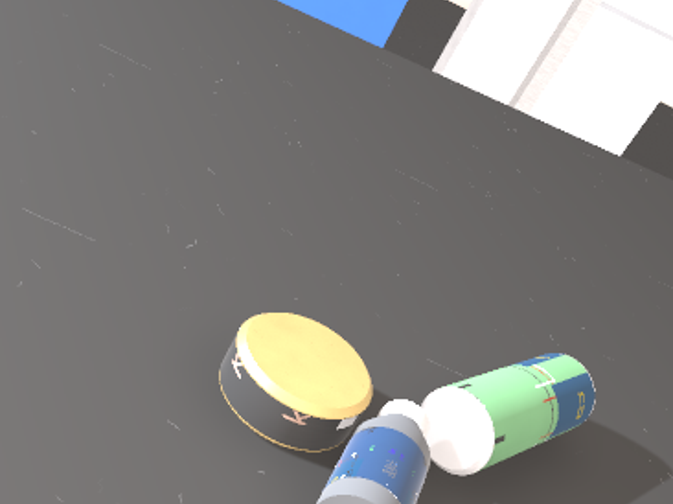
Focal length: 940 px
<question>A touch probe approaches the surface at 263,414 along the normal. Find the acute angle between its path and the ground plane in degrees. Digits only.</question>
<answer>0</answer>
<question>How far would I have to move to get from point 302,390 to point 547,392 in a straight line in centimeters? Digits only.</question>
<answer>17.2</answer>
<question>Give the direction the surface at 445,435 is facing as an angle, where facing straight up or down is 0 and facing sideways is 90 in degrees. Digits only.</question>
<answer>90</answer>
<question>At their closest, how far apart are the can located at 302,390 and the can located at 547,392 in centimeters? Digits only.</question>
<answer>3.9</answer>
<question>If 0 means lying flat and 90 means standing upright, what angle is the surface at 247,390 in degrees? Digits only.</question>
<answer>90</answer>
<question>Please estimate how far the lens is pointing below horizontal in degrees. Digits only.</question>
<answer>28</answer>
